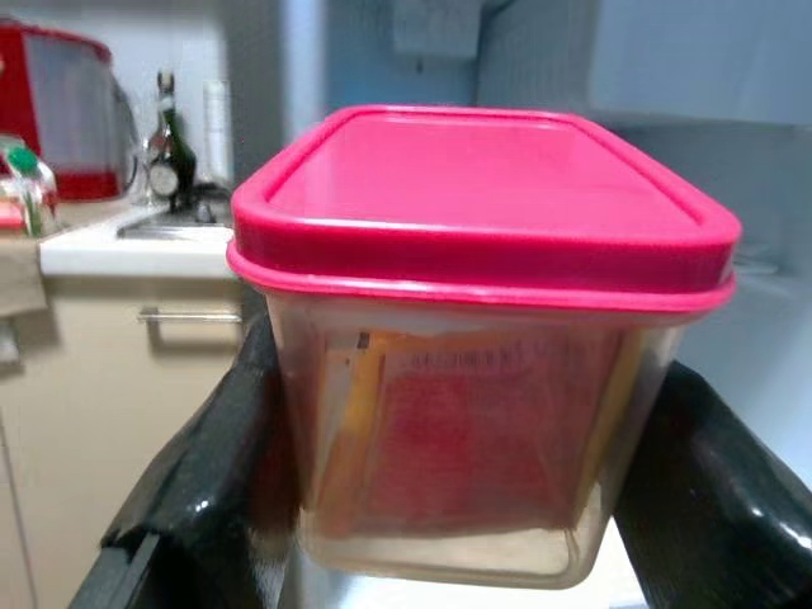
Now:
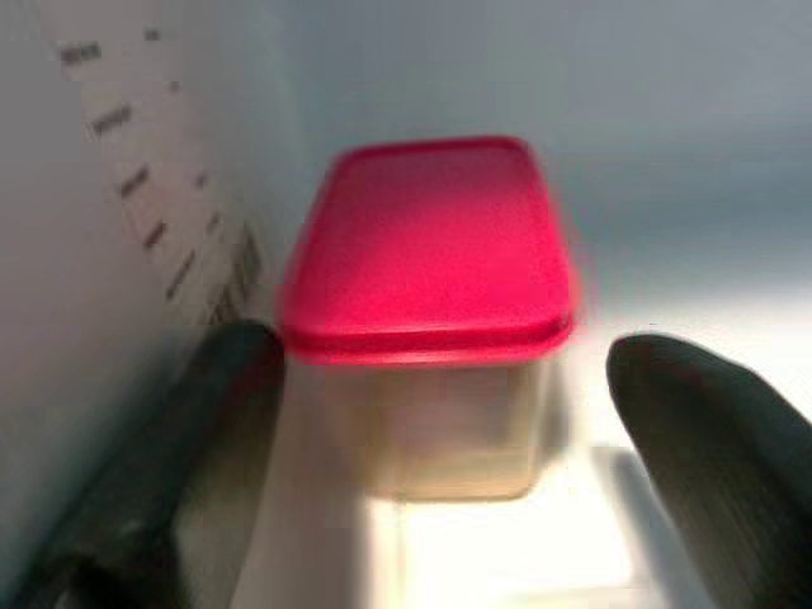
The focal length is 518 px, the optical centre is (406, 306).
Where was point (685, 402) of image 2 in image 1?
on the gripper
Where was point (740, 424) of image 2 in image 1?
on the gripper
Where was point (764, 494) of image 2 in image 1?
on the gripper
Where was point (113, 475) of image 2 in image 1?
on the gripper
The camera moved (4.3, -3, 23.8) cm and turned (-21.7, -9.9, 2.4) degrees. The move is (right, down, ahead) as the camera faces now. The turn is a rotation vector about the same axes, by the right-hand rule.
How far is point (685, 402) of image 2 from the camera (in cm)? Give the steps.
Same point in image 1: it moves with the camera, so can't triangulate
Depth by eye ≈ 7.6 cm
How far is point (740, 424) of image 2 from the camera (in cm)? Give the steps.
Same point in image 1: it moves with the camera, so can't triangulate
Depth by eye ≈ 6.6 cm
